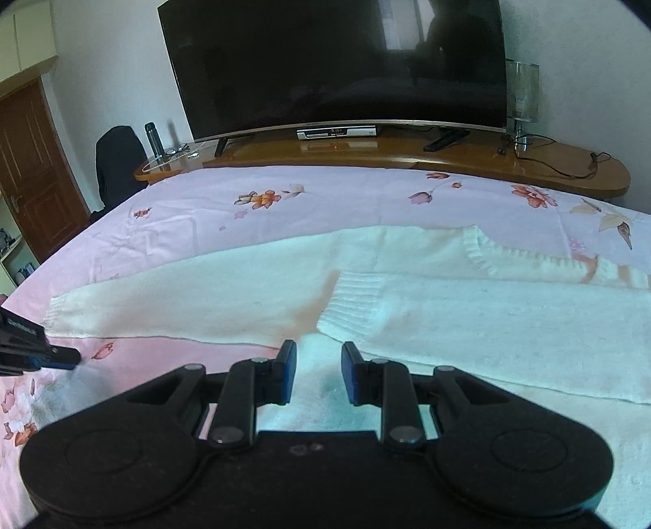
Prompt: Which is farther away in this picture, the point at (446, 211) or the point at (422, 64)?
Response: Farther: the point at (422, 64)

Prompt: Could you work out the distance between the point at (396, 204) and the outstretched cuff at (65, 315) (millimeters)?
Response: They're about 458 millimeters apart.

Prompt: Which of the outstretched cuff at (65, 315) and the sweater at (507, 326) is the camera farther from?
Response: The outstretched cuff is further away.

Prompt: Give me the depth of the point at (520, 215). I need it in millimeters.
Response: 307 millimeters or so.

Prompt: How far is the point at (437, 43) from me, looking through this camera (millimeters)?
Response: The depth is 574 millimeters.

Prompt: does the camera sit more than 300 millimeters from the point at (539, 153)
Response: Yes.

